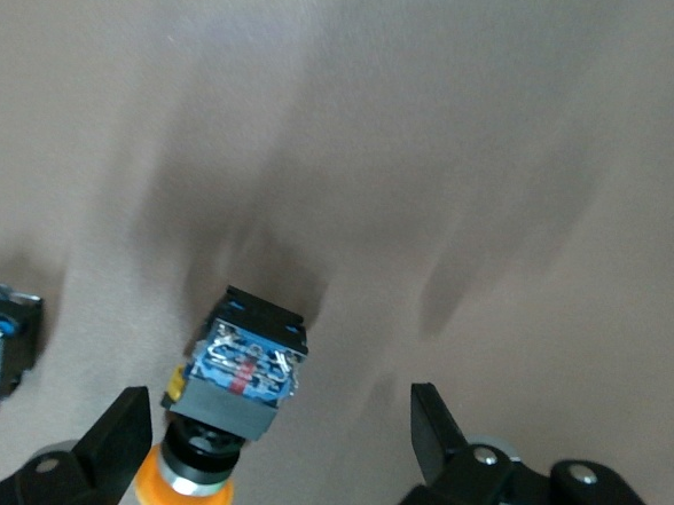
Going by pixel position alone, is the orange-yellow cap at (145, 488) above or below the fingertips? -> below
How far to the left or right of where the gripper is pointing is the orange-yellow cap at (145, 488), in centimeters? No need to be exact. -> 5 cm left
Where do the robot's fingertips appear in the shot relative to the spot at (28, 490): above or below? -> above
